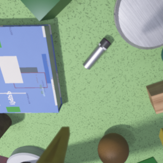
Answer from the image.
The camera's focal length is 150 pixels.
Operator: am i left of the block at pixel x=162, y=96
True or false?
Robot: true
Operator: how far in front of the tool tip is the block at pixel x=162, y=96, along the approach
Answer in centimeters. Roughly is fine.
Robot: 12 cm
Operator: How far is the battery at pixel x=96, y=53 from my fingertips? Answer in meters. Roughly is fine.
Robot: 0.14 m
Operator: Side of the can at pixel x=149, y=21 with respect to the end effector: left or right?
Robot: right
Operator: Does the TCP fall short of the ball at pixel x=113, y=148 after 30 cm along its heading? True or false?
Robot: false
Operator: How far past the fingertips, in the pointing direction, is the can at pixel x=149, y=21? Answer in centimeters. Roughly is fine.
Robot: 12 cm
